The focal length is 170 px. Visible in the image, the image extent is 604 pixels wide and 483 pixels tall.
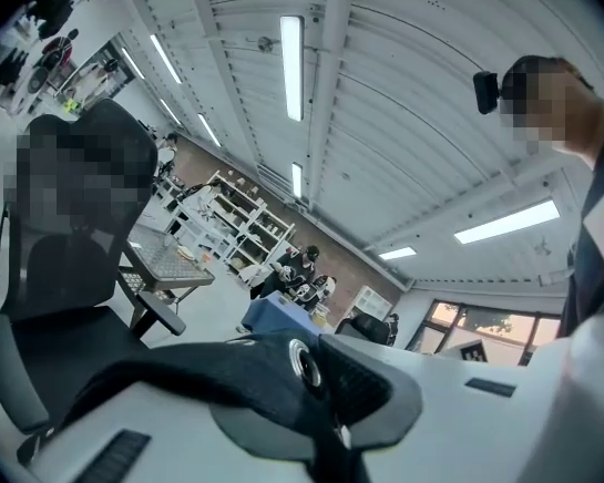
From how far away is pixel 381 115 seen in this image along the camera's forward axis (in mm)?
1518

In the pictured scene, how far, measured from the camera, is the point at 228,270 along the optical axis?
4.182 m

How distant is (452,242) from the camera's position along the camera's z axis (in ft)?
7.202

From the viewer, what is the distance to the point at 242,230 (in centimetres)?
449.0

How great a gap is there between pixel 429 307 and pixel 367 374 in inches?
197.25

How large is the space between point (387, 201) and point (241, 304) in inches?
125.21

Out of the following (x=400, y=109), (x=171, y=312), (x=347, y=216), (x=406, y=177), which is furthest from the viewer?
(x=347, y=216)

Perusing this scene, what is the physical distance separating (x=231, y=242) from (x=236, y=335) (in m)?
3.013

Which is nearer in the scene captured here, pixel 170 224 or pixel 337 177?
pixel 170 224

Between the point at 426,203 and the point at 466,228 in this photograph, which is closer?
the point at 466,228

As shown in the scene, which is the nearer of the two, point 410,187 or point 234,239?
point 410,187

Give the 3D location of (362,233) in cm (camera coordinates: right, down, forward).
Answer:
(164.6, -23.7, 435.7)

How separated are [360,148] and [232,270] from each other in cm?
402.3

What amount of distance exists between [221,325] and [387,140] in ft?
10.032

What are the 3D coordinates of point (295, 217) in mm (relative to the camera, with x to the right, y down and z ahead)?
(-202, -718, 5002)

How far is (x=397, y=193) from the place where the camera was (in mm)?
2364

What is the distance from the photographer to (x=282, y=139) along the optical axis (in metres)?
3.172

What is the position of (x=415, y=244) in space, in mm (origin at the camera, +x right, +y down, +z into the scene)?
(2357, 32, 3074)

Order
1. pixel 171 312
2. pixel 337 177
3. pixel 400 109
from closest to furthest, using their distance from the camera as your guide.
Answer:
pixel 171 312
pixel 400 109
pixel 337 177

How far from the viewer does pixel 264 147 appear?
12.997 ft

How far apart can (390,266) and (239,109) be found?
5440 millimetres

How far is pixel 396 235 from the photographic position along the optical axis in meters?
3.036

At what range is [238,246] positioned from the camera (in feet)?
14.385
